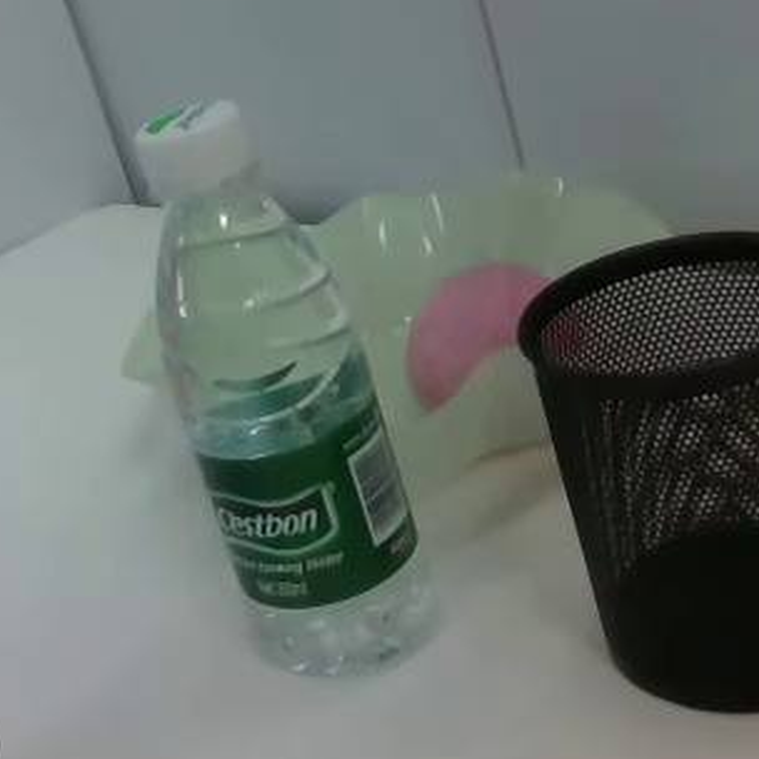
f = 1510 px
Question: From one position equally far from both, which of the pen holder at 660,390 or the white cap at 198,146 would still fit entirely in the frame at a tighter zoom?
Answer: the white cap

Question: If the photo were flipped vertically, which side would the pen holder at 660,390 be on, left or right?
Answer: right

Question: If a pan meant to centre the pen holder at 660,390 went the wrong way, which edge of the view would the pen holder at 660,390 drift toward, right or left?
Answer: right

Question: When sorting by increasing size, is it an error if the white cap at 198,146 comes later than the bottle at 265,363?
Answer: yes

